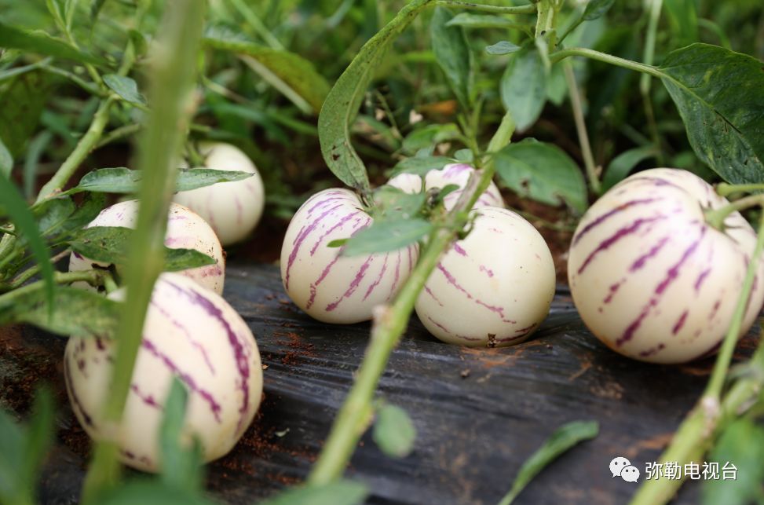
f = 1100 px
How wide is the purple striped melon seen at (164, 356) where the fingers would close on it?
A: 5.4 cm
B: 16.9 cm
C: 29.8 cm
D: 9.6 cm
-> D: 9.6 cm
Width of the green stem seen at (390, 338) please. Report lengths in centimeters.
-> 1.3 cm
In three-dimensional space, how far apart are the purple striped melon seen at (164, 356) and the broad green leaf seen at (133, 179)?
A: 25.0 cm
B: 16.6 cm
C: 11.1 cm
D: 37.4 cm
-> C: 11.1 cm
